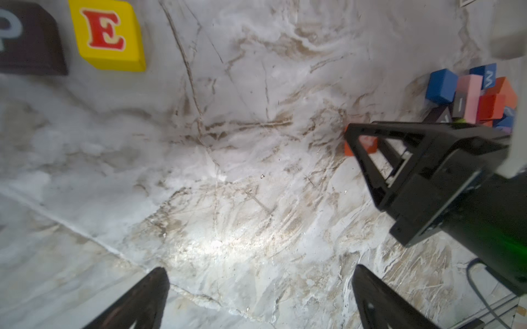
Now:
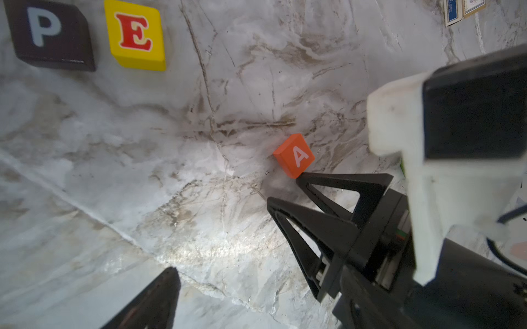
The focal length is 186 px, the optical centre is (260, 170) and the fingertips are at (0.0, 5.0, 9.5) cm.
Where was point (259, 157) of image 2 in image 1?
[253, 160]
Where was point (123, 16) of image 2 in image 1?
[90, 12]
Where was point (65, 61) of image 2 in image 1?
[29, 66]
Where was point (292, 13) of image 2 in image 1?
[285, 1]
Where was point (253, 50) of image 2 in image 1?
[243, 44]
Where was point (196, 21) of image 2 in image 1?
[177, 14]
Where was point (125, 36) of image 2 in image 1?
[94, 34]
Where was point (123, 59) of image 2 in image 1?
[94, 60]
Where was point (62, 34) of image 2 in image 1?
[23, 36]
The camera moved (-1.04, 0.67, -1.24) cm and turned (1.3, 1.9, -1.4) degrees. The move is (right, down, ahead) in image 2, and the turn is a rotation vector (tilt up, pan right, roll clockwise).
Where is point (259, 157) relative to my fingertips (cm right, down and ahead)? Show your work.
In image 1: (253, 160)
Lens distortion: small
Without the rotation = (253, 160) rotated by (-1.3, -1.9, 1.4) degrees = (247, 164)
Parallax in x = 247 − 259 = -12 px
Pixels from centre = 247 − 260 = -13 px
Depth = (focal length × move right − pixels from centre × move ahead) ÷ parallax = (186 × (-1.04) − (-13) × (-1.24)) ÷ (-12) = (-193.44 − 16.12) ÷ (-12) = -209.56 ÷ (-12) = 17.5 cm
Right of the camera = (x − centre x) × depth ÷ focal length = (259 − 260) × 17.5 ÷ 186 = -0.1 cm
Down from the camera = (y − centre y) × depth ÷ focal length = (157 − 170) × 17.5 ÷ 186 = -1.2 cm
Offset = (right, down, depth) − fingertips = (-0.1, -1.2, 17.5) − (0.0, 5.0, 9.5) = (-0.1, -6.2, 8.0) cm
If I closed now, would that point be between the fingertips? no
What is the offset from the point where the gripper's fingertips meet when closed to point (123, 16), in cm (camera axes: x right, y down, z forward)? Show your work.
In image 1: (90, 12)
Lens distortion: small
Without the rotation = (90, 12) rotated by (-1.3, -1.9, 1.4) degrees = (86, 10)
Parallax in x = 86 − 123 = -37 px
Pixels from centre = 86 − 260 = -174 px
Depth = (focal length × move right − pixels from centre × move ahead) ÷ parallax = (186 × (-1.04) − (-174) × (-1.24)) ÷ (-37) = (-193.44 − 215.76) ÷ (-37) = -409.2 ÷ (-37) = 11.1 cm
Right of the camera ≈ -8.2 cm
Down from the camera ≈ -8.7 cm
Offset = (right, down, depth) − fingertips = (-8.2, -8.7, 11.1) − (0.0, 5.0, 9.5) = (-8.2, -13.7, 1.6) cm
If I closed now, would that point be between the fingertips? no
